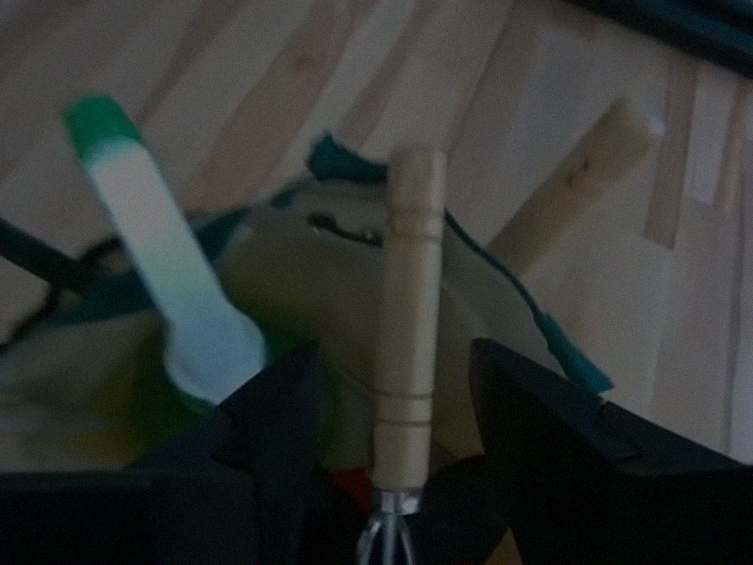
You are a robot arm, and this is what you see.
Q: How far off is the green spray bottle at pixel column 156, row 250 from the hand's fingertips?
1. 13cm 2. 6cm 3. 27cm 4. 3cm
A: 2
